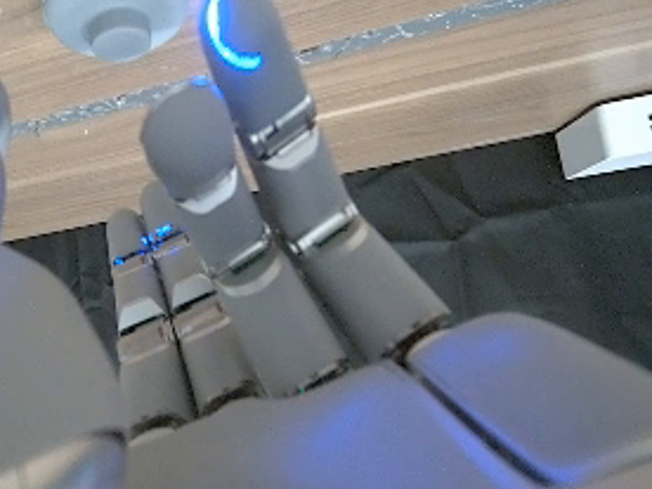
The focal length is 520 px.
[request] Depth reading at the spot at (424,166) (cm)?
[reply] 57.9 cm
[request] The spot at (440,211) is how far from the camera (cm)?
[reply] 57.4 cm
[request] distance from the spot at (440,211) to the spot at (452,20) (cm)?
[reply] 27.0 cm
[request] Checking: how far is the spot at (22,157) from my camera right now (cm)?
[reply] 33.3 cm
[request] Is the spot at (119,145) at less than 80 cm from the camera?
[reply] yes
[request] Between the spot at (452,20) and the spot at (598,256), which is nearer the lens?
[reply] the spot at (452,20)
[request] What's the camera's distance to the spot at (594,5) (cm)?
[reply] 35.0 cm
